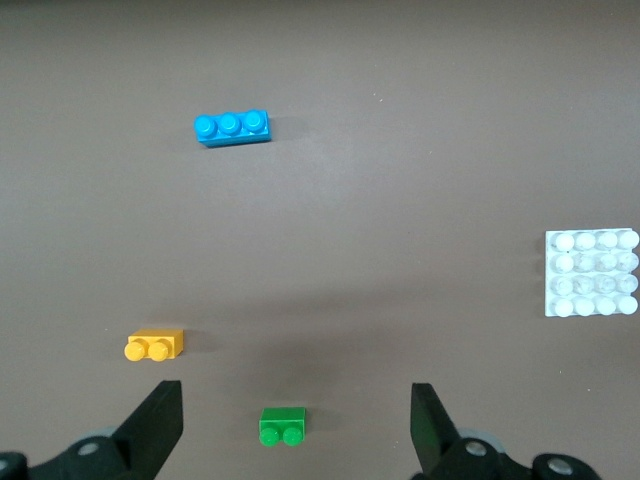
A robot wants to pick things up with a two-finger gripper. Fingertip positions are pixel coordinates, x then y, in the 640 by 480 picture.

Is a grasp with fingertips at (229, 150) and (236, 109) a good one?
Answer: Yes

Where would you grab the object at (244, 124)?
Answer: [[232, 110], [237, 148]]

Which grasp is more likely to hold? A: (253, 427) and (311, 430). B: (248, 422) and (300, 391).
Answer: A

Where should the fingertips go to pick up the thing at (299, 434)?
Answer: [[253, 425], [312, 423]]

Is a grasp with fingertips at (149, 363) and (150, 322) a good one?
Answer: Yes

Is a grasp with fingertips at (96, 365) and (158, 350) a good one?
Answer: No

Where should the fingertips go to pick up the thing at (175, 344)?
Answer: [[126, 341], [184, 341]]

